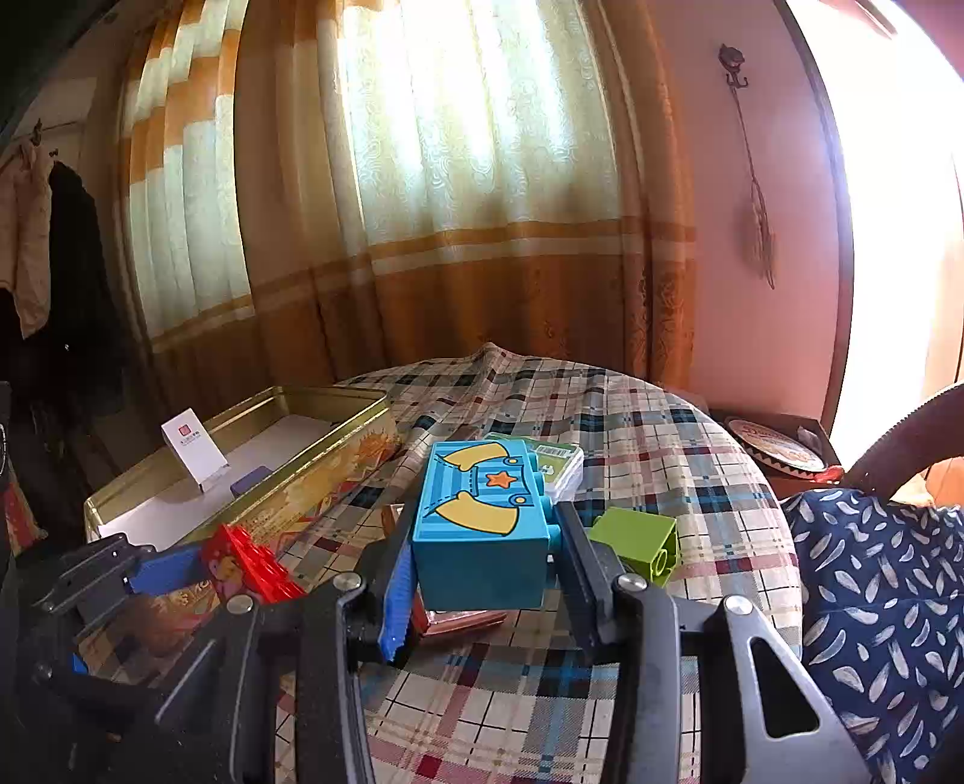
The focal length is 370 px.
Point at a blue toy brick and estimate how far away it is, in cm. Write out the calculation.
Location: (482, 531)
Edge pixels: (414, 527), (546, 523)
Size in pixels = √((546 - 414)² + (527 - 523)²) = 132 px
Physical size ≈ 3.8 cm
Distance = focal length × physical size / size in pixels = 370 × 3.8 / 132 = 10.7 cm
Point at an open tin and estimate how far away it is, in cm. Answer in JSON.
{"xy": [314, 423], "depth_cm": 38.2}
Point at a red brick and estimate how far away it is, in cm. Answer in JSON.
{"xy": [250, 564], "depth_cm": 10.4}
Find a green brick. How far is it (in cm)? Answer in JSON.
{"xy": [639, 540], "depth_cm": 15.0}
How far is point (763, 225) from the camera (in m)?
0.54
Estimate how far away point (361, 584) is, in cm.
7.6
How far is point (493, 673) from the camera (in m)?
0.13
